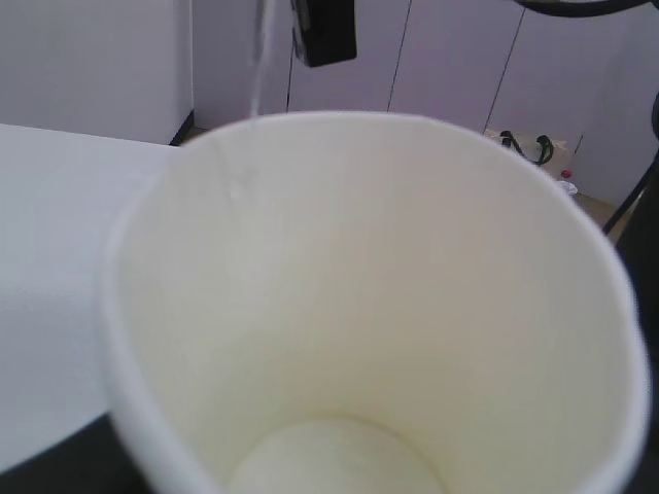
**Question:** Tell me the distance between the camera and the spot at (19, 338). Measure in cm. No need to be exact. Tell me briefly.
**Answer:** Depth: 26 centimetres.

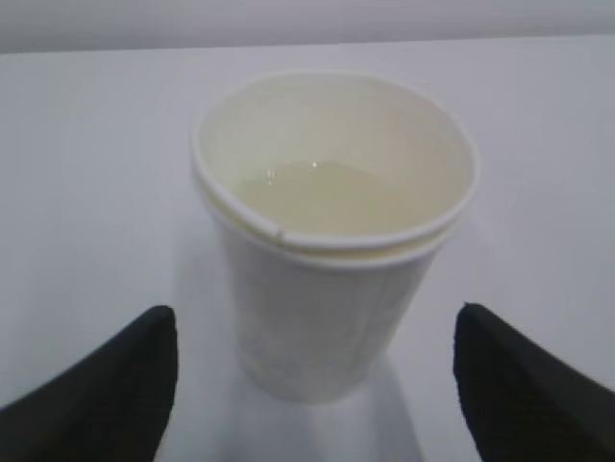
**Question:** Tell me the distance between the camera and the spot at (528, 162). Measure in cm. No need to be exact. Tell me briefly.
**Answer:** Depth: 26 centimetres.

